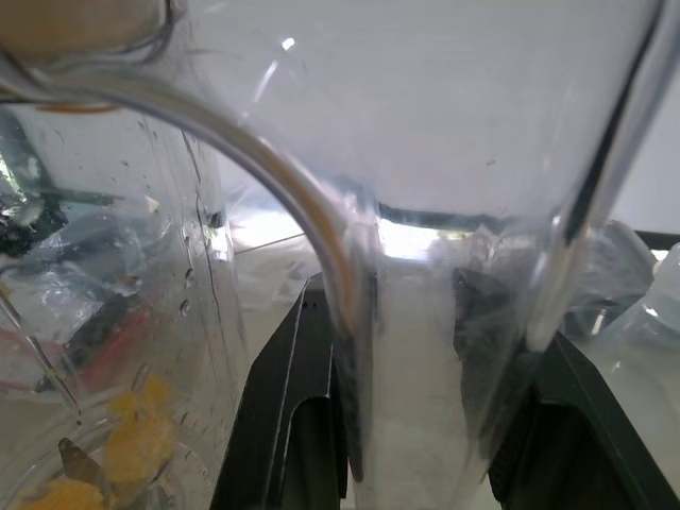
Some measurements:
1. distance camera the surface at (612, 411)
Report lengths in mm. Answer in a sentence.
In camera coordinates, the surface at (612, 411) has a depth of 68 millimetres.
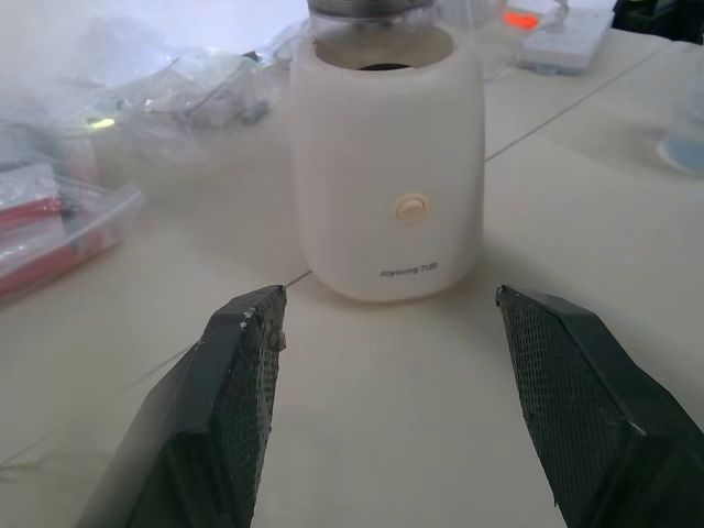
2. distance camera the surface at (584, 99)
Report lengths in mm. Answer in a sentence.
In camera coordinates, the surface at (584, 99) has a depth of 491 millimetres.
